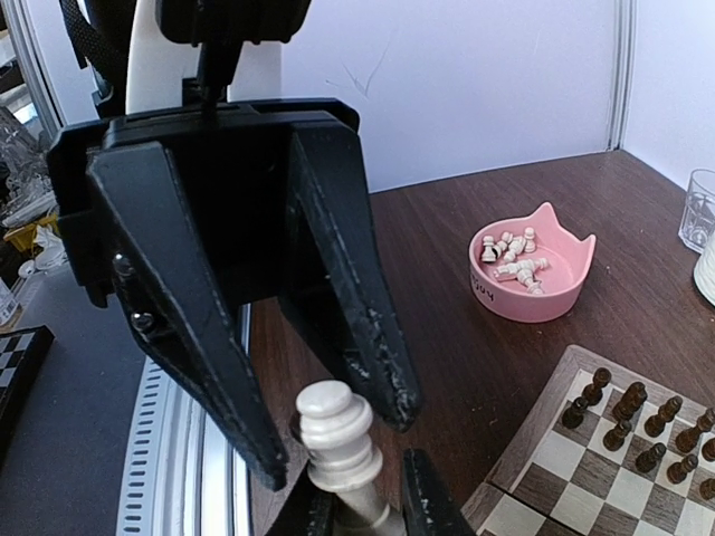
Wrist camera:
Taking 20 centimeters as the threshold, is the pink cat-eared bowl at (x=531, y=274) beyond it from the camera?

yep

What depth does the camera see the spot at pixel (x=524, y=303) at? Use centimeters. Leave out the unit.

32.7

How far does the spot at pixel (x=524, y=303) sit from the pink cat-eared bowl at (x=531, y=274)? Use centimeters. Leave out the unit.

4.9

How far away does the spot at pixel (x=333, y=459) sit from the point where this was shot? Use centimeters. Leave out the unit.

6.3

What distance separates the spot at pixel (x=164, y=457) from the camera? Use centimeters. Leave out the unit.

27.7

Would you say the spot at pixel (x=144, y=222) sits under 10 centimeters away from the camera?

yep

